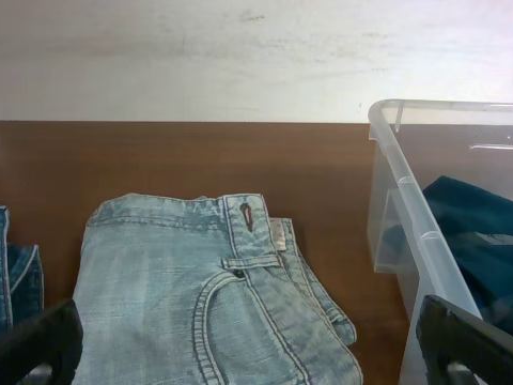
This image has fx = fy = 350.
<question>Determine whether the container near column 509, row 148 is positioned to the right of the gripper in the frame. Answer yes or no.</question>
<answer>yes</answer>
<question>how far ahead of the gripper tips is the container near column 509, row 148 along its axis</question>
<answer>approx. 9.3 inches</answer>
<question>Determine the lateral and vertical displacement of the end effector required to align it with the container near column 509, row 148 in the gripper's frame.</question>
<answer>right 9.4 inches, then down 1.2 inches</answer>
